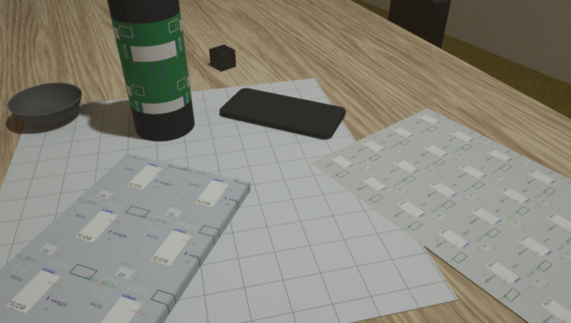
measured depth of the phone seen at x=284, y=113 (m)	0.631
the cube seen at x=222, y=58 camera depth (m)	0.742
depth reading for the bowl seen at x=46, y=103 (m)	0.654
closer to camera (the point at x=18, y=315 vs the point at x=101, y=202)	point at x=18, y=315
